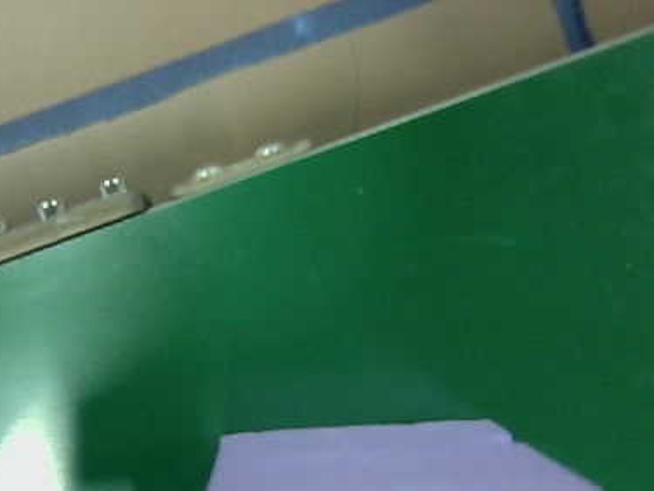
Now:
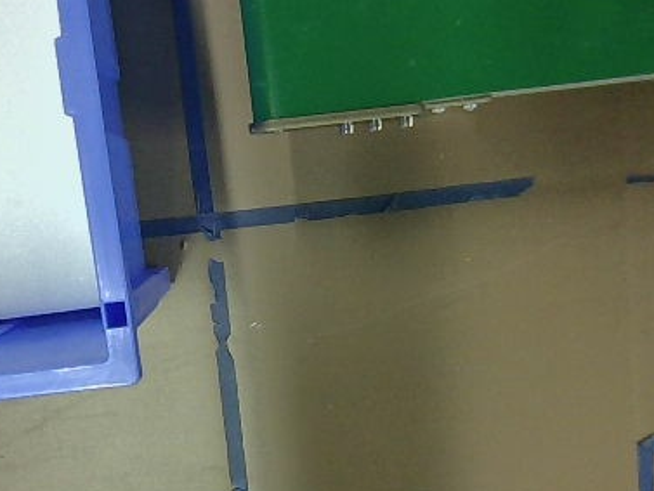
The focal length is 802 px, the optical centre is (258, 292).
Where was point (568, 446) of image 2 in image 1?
out of view
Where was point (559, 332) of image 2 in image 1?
out of view
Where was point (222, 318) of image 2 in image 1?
out of view
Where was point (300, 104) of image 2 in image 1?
out of view
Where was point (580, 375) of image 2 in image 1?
out of view
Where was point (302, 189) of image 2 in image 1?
out of view
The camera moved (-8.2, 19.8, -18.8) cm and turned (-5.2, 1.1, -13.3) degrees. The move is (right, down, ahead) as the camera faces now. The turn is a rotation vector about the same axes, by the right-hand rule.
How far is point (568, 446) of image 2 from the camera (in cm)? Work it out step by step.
Same point in image 1: out of view, so can't triangulate
Depth by eye ≈ 47.0 cm
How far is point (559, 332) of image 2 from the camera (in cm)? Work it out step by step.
Same point in image 1: out of view, so can't triangulate
Depth by eye ≈ 46.1 cm
